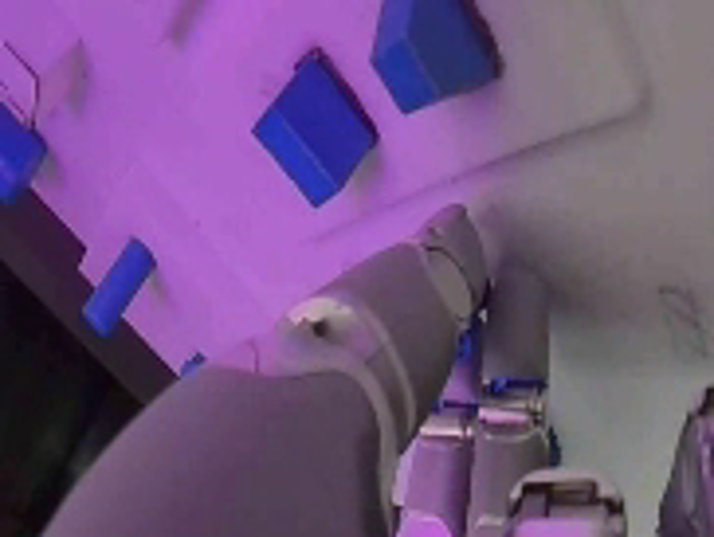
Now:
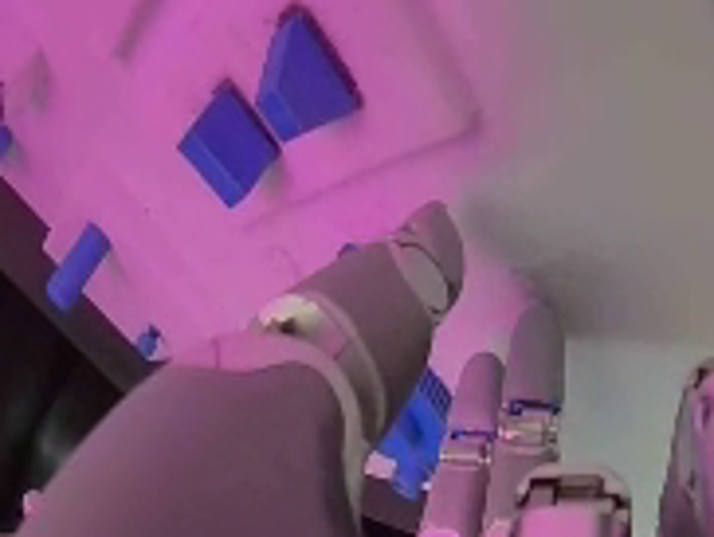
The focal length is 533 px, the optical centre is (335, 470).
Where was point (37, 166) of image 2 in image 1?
[73, 177]
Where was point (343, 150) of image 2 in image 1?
[464, 134]
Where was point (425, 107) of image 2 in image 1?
[585, 79]
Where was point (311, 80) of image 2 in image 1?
[446, 34]
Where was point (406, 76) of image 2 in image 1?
[564, 37]
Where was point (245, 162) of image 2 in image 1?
[337, 150]
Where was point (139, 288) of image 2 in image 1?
[185, 311]
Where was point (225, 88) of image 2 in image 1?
[312, 60]
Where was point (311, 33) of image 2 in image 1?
out of view
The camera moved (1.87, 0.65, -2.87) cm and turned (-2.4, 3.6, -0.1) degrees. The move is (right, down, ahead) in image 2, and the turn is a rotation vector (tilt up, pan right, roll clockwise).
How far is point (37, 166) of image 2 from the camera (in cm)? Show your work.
Match in image 1: (73, 177)
Lens distortion: too large to triangulate
Depth by eye: about 26.4 cm
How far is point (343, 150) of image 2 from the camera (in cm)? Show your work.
Match in image 1: (464, 134)
Lens distortion: too large to triangulate
Depth by eye: about 12.7 cm
